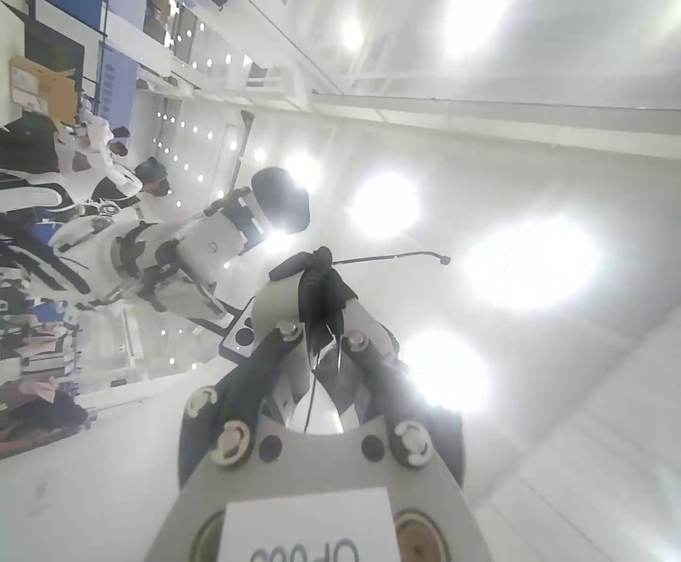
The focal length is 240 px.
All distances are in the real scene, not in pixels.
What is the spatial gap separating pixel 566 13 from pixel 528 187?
1.970m

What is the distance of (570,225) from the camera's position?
3.253 metres

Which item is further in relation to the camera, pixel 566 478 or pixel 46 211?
pixel 566 478

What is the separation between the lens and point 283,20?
4.141 metres

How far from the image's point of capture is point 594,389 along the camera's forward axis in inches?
134.82

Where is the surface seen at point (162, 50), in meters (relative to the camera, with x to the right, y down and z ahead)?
(-3.307, -4.573, 4.753)

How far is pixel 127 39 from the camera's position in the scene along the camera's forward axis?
4.237 m

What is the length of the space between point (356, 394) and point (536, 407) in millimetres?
5074

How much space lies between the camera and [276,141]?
5503mm

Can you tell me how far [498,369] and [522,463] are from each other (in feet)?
5.499

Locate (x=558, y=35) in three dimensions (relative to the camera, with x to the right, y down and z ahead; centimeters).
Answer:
(285.2, -300.2, 292.6)

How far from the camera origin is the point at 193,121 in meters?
6.350

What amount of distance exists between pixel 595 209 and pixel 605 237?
0.383 metres

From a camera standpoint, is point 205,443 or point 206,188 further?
point 206,188

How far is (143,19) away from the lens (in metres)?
4.428

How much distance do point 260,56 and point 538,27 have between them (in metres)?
4.491

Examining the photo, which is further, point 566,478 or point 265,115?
point 265,115

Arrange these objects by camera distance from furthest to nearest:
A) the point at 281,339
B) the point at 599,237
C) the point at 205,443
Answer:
the point at 599,237
the point at 281,339
the point at 205,443

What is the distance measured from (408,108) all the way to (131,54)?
5.179 metres

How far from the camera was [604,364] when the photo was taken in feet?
10.628

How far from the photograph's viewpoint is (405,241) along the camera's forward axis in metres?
4.177

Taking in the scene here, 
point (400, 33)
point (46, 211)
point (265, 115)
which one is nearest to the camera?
point (46, 211)

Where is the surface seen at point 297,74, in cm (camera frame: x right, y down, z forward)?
(-59.1, -404.2, 469.7)
